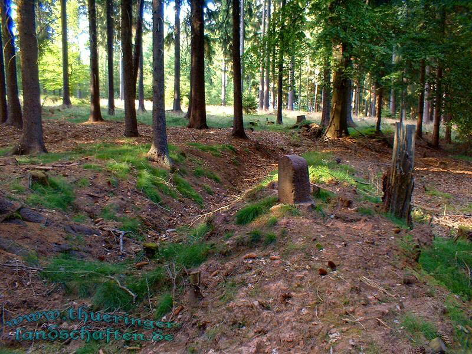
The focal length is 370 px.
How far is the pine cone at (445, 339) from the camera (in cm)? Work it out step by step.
Edge pixels: (438, 331), (451, 345)
Real size ≈ 17.1 cm
Size in the image = √((451 − 438)² + (345 − 331)²) = 19 px
Depth = focal length × real size / size in the image = 370 × 17.1 / 19 = 333.0 cm
